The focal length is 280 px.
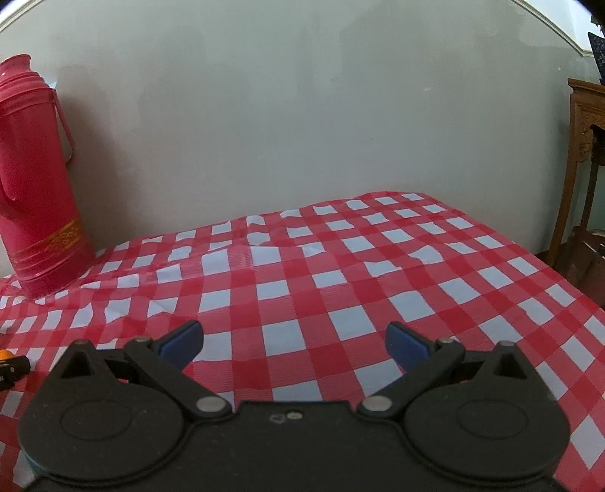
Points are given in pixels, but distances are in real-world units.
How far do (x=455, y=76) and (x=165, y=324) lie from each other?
0.629 m

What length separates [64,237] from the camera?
0.297 metres

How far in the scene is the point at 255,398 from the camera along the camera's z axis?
0.534 feet

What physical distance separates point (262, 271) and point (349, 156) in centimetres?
27.2

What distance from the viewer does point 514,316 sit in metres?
0.185

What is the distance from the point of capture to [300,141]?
0.423 metres

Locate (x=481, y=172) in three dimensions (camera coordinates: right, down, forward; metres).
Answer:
(0.421, -0.191, 0.514)

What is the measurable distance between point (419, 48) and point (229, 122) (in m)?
0.374

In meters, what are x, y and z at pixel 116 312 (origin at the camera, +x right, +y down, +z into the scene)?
(-0.183, 0.057, 0.243)

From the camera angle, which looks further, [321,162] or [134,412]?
[321,162]

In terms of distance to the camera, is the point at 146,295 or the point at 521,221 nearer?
the point at 146,295

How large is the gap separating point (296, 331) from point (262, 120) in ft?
1.073

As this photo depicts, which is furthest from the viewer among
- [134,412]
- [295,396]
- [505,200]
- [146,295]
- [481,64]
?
[505,200]

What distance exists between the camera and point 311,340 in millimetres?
206

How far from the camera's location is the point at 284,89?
381 mm

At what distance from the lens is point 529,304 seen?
0.192 meters

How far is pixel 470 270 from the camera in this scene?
0.253 meters

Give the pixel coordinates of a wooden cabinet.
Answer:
(586, 159)
